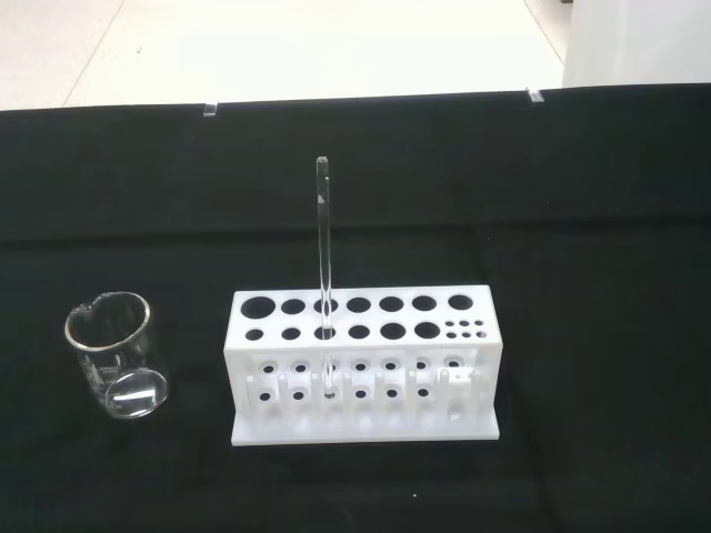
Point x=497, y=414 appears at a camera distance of 60.5 centimeters.
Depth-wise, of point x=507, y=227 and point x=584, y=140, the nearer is point x=507, y=227.
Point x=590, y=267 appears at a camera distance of 75.4 centimeters.
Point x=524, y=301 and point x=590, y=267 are 9.8 centimeters apart.
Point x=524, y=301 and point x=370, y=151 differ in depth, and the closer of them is point x=524, y=301.
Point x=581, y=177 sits 88.8 centimeters from the camera.
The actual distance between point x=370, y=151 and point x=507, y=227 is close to 23.7 centimeters.
